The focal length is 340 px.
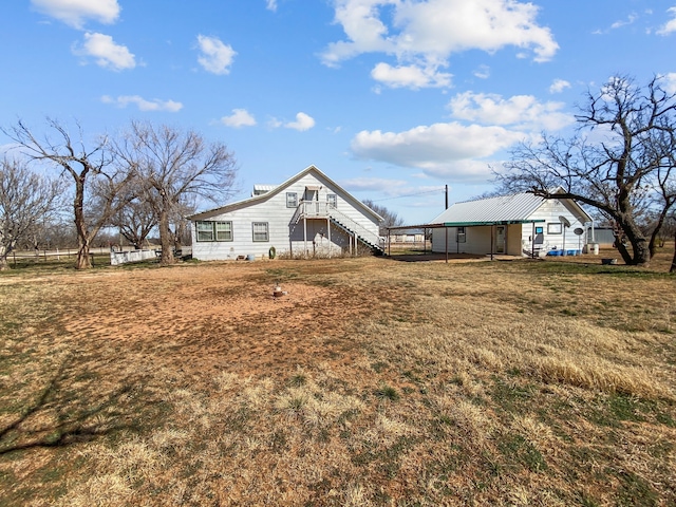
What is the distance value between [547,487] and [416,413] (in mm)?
1174

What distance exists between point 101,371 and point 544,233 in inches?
973

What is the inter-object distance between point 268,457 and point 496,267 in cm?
1570

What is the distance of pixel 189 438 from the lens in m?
2.92

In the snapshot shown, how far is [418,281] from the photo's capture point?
1169 centimetres

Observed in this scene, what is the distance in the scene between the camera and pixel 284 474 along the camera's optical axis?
8.14 feet

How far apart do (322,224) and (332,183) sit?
3.01 metres

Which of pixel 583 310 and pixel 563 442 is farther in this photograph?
pixel 583 310

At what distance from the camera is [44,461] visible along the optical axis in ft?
8.84

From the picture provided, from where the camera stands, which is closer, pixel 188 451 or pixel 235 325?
pixel 188 451

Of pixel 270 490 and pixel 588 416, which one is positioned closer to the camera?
pixel 270 490

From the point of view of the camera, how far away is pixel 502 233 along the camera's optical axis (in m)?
23.6

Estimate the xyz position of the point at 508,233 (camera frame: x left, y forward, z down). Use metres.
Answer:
(-11.61, 23.09, -1.33)

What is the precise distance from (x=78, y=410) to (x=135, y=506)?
6.00ft

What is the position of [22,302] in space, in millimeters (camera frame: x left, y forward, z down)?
(8321, 8953, 1296)

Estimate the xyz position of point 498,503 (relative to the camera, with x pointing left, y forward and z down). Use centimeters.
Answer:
(-102, 216, 159)

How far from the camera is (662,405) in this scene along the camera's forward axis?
130 inches

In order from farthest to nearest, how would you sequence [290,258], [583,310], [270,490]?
[290,258], [583,310], [270,490]

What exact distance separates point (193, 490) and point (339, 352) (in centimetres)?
281

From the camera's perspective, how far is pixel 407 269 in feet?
51.0

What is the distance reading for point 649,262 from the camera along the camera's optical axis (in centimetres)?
1520

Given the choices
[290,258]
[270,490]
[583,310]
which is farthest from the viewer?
[290,258]

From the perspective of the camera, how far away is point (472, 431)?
294cm
